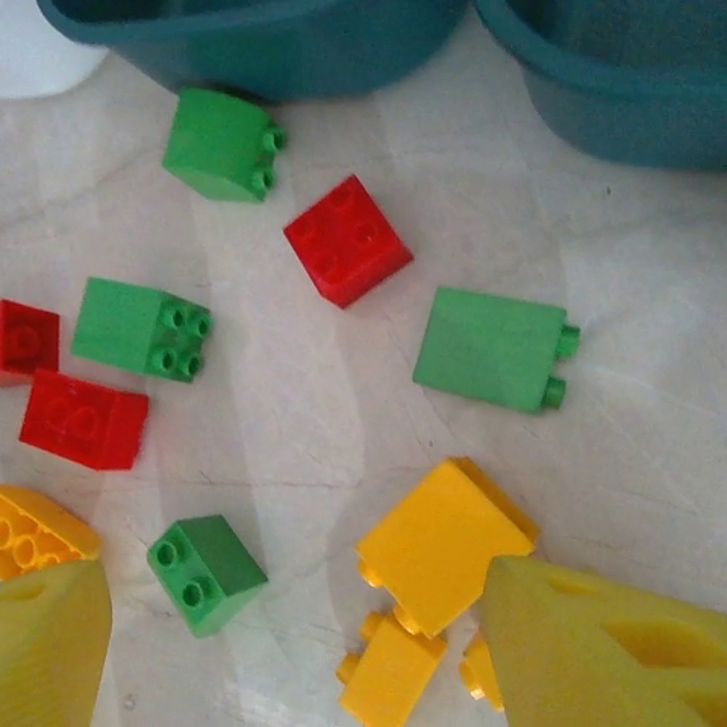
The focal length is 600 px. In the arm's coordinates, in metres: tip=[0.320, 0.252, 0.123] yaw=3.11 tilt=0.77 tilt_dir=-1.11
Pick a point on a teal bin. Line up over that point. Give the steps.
Teal bin: at (264, 37)
Spot straight below the gripper: (415, 545)
Offset right in the image ≈ -0.032 m
Offset up in the image ≈ 0.151 m
Image right, in the arm's axes = (cos(yaw), sin(yaw)) = (cos(3.11), sin(3.11)) = (-1.000, 0.032)
Image up, in the arm's axes = (-sin(yaw), cos(yaw)) = (-0.032, -1.000)
Move = offset right * image right + offset up * image up = -0.032 * (-1.000, 0.032) + 0.151 * (-0.032, -1.000) = (0.027, -0.152) m
Target = tip + move = (0.320, 0.252) + (0.027, -0.152) = (0.347, 0.100) m
Distance to move = sqrt(0.027^2 + (-0.152)^2) = 0.154 m
Lined up before the move (within 0.02 m)? 0.154 >= 0.02, so no
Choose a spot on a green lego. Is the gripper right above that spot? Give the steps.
Green lego: at (205, 573)
Spot straight below the gripper: (415, 545)
Offset right in the image ≈ -0.072 m
Offset up in the image ≈ -0.011 m
Image right, in the arm's axes = (cos(yaw), sin(yaw)) = (cos(3.11), sin(3.11)) = (-1.000, 0.032)
Image up, in the arm's axes = (-sin(yaw), cos(yaw)) = (-0.032, -1.000)
Move = offset right * image right + offset up * image up = -0.072 * (-1.000, 0.032) + (-0.011) * (-0.032, -1.000) = (0.072, 0.009) m
Target = tip + move = (0.320, 0.252) + (0.072, 0.009) = (0.392, 0.261) m
Distance to move = sqrt(0.072^2 + 0.009^2) = 0.073 m
Lined up (within 0.02 m)? 0.073 >= 0.02, so no
